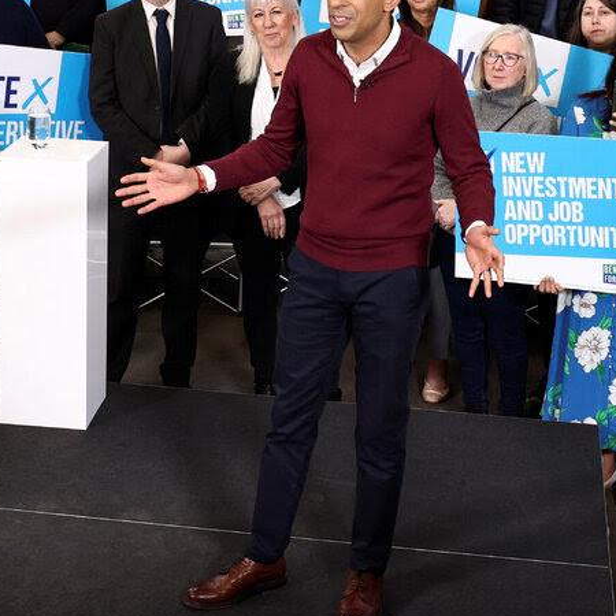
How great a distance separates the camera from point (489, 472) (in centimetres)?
524

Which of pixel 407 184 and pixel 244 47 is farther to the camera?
pixel 244 47

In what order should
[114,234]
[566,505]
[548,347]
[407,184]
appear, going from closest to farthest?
[407,184], [566,505], [114,234], [548,347]

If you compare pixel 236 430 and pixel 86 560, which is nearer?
pixel 86 560

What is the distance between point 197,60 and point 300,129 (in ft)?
5.59

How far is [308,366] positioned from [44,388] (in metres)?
1.63

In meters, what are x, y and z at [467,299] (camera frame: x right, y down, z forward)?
(0.67, -0.04, 6.06)

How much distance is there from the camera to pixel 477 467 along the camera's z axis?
528cm

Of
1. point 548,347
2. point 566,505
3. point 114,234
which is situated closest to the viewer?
point 566,505

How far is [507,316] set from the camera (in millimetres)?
5917

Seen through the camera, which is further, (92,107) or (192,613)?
(92,107)

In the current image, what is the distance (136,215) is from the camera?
19.5ft

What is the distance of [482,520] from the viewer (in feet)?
16.1

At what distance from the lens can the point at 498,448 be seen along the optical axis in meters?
5.44

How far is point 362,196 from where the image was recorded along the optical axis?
4.09 metres

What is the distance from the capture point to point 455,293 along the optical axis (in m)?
6.10

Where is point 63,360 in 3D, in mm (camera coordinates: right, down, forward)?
(-917, 197, 5462)

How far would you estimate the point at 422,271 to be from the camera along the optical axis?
13.8 feet

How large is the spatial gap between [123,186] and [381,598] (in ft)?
5.37

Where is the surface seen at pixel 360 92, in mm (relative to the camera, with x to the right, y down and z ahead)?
(149, -609, 4078)

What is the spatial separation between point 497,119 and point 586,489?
1588 mm

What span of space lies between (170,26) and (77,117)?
44.2 inches

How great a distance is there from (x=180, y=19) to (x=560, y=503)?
252 cm
